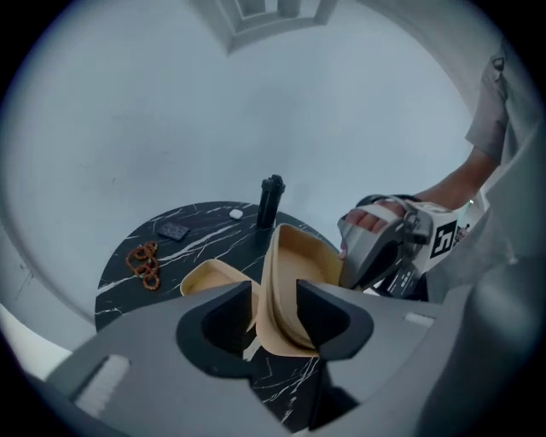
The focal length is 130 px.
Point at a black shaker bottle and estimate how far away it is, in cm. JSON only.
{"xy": [274, 187], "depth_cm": 42.8}
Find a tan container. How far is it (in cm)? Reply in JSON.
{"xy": [211, 273], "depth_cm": 28.1}
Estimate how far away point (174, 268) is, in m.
0.268
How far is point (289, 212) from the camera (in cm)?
88.6
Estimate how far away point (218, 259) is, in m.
0.335
